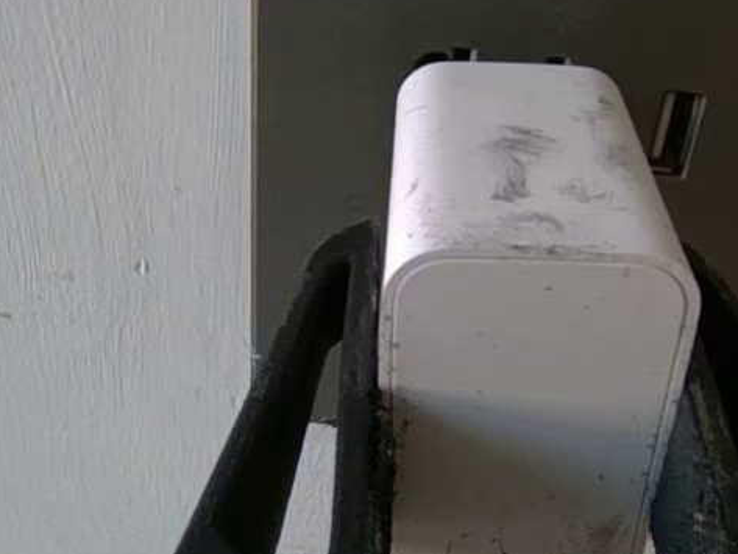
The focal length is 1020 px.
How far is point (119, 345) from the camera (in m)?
0.180
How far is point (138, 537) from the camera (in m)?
0.205
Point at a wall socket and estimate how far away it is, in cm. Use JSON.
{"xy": [573, 41], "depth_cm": 13.7}
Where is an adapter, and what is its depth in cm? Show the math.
Location: (529, 351)
Edges: (379, 356), (686, 367)
Span in the image = sqrt((686 - 379)**2 + (367 - 356)**2) = 307 px
Physical span ~ 2.8 cm
Depth = focal length * physical span / span in the image = 1020 * 2.8 / 307 = 9.3 cm
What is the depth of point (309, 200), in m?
0.151
